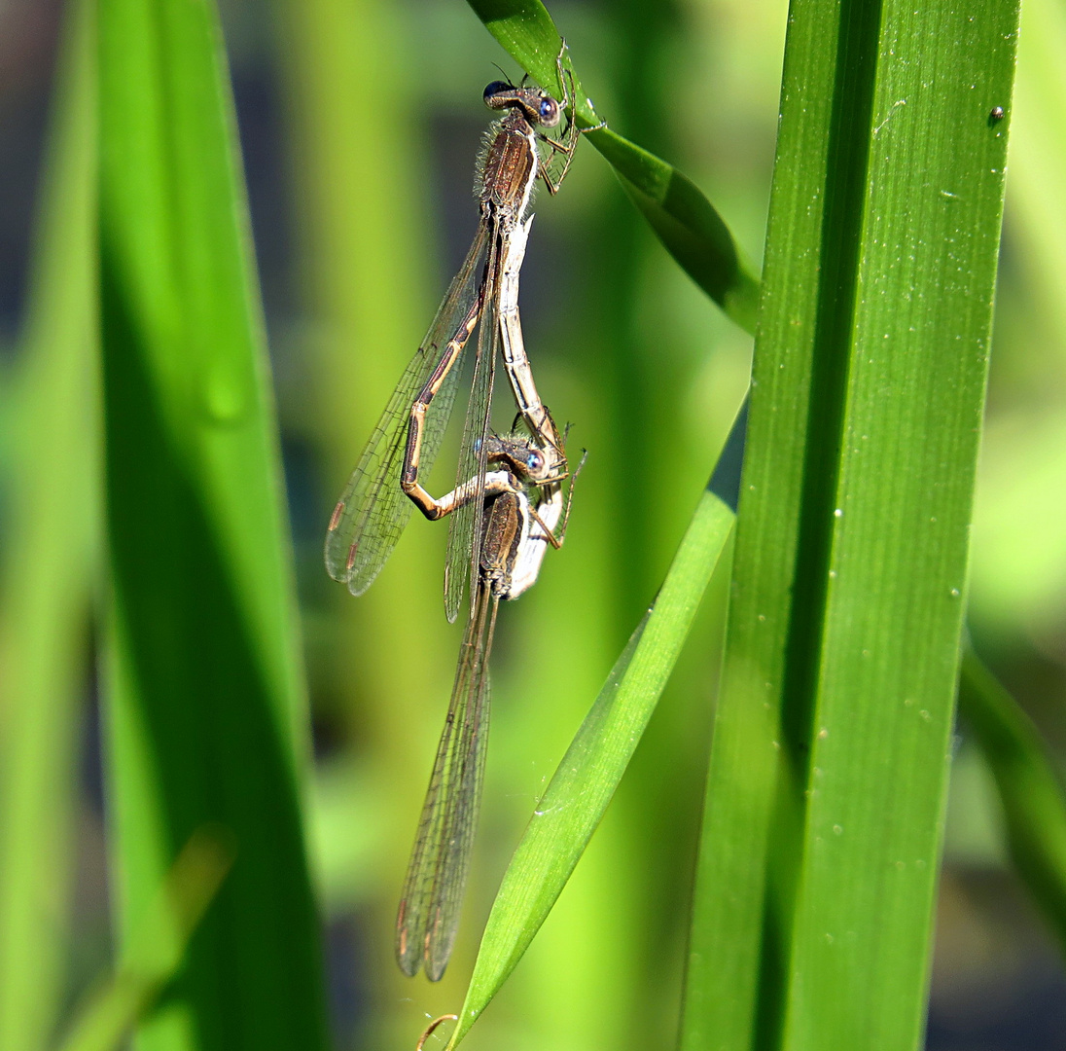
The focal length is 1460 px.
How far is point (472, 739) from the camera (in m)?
0.077
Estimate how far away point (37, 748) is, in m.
0.078
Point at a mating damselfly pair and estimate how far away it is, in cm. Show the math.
Pixel: (479, 499)
Edges: (414, 973), (511, 84)
Apparent size = √((511 - 414)² + (973 - 84)²) = 894 px
True size ≈ 4.8 cm
Depth = focal length × true size / apparent size = 1460 × 4.8 / 894 = 7.8 cm
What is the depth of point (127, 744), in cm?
6.4
